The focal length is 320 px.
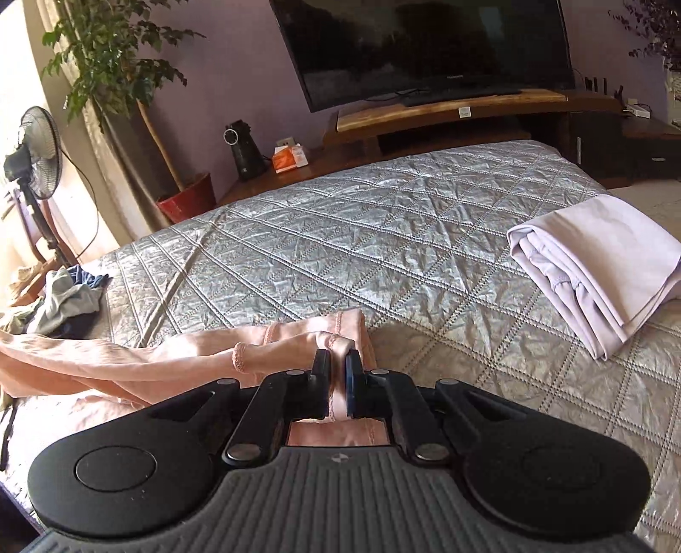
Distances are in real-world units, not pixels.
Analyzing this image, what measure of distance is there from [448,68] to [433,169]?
75.6cm

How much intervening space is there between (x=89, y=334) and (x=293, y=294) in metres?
0.40

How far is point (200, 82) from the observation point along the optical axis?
116.5 cm

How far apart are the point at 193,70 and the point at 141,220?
0.75 m

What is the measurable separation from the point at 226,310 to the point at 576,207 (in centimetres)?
40.4

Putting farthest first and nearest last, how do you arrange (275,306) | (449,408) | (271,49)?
(271,49) > (275,306) > (449,408)

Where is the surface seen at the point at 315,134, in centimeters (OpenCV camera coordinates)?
(-11.4, -69.7, 135.5)

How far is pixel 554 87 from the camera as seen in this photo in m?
0.87

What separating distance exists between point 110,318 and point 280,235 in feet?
1.08

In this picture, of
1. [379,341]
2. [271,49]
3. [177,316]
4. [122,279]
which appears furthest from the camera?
[271,49]

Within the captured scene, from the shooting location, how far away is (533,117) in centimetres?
91.7

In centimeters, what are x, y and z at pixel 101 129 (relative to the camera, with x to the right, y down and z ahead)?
(-101.4, -66.6, 94.8)

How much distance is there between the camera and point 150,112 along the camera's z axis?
121.7 centimetres

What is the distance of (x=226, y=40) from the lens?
104.0 centimetres

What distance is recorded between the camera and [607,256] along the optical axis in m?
0.20

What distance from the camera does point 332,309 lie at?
0.989 ft

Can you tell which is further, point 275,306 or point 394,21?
point 394,21

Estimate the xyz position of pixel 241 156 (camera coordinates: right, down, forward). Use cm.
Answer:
(-40.1, -52.7, 118.8)

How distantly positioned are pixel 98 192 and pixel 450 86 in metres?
1.52

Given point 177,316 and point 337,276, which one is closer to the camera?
point 337,276

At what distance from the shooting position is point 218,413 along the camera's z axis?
0.234 ft

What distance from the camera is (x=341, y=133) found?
92.8 cm
